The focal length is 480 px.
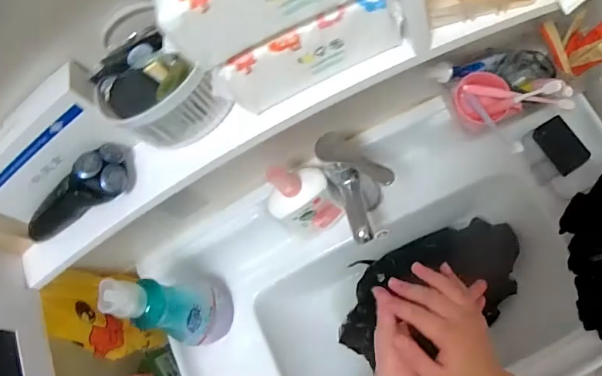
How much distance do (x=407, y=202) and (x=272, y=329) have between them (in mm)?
307

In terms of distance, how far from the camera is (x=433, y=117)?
0.724 metres

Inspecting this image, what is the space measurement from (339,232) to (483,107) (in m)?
0.296

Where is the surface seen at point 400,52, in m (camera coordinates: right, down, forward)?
(0.088, -0.128, 0.428)

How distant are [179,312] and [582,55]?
2.228ft

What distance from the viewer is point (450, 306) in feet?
1.571

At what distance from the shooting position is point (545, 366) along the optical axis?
598mm

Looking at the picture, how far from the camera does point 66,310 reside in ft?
2.292

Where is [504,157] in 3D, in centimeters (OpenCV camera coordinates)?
(33.5, -5.6, 74.5)

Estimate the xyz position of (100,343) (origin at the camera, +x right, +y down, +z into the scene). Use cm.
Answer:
(-37.9, 26.1, 78.5)

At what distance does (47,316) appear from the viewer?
679mm

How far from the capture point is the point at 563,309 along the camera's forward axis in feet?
1.984

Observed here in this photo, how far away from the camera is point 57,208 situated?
486 mm

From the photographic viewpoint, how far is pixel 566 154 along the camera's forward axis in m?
0.658

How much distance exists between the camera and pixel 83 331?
73.3 cm
